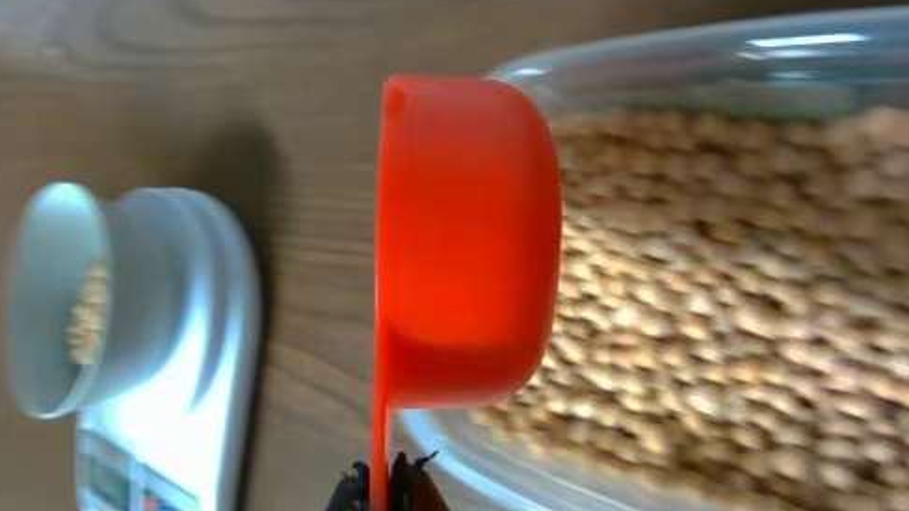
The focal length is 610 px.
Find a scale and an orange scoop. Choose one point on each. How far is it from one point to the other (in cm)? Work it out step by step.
Scale: pixel (160, 433), depth ≈ 33.8 cm
Orange scoop: pixel (467, 160), depth ≈ 9.2 cm
Difference across the image ≈ 16.1 cm
Depth difference = 33.8 - 9.2 = 24.6 cm
Straight-line distance = sqrt(difference across the image^2 + depth difference^2) = sqrt(16.1^2 + 24.6^2) = 29.4 cm
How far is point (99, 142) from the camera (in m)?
0.466
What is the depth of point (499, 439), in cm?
16.4
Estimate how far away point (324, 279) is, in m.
0.300
